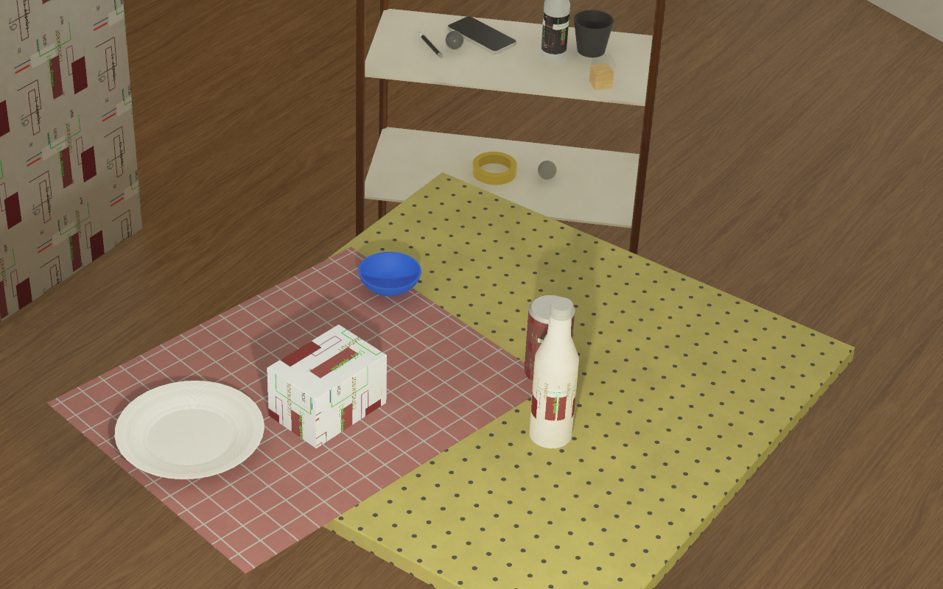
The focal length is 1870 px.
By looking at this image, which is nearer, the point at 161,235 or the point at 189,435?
the point at 189,435

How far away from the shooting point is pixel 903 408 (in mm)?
4128

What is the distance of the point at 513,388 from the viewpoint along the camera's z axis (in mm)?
2694

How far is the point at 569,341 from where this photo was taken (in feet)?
8.22

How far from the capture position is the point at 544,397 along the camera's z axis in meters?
2.54

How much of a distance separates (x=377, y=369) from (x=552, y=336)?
0.870 feet

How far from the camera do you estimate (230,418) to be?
102.70 inches

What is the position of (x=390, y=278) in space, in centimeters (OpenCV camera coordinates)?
(-12.6, -2.4, 288.4)

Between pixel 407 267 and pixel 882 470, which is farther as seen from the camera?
pixel 882 470

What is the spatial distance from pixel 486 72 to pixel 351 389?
1.54 m

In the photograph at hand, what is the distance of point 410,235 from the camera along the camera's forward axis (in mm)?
2988

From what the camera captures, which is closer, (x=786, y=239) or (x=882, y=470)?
(x=882, y=470)

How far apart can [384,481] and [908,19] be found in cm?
347.5

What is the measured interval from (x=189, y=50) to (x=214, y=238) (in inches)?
35.92

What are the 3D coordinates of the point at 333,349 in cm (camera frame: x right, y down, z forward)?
(-19.3, 7.7, 260.8)

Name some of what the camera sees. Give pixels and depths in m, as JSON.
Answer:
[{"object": "bowl", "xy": [390, 273], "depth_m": 2.893}, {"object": "box", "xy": [327, 386], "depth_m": 2.544}]

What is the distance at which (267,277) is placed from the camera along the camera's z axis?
14.499 ft

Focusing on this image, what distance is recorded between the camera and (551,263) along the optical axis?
2943mm
